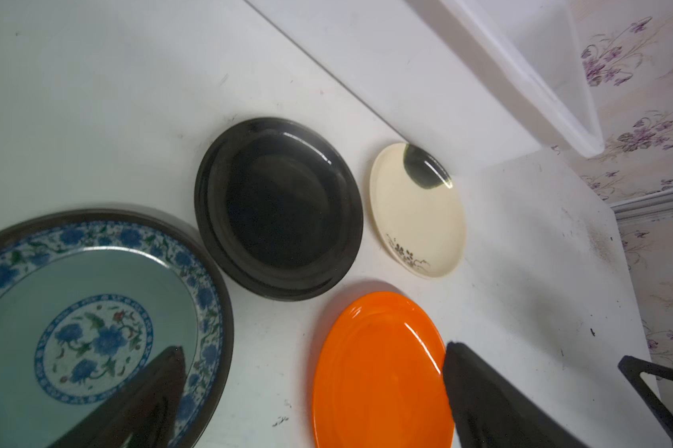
Which object is more distant from the gripper's fingertips, the blue-patterned plate at (68, 297) or the cream plate at (415, 203)? Answer: The cream plate.
Which of the orange plate at (378, 402) and the black plate at (278, 199) is the more distant one from the gripper's fingertips? Answer: The orange plate.
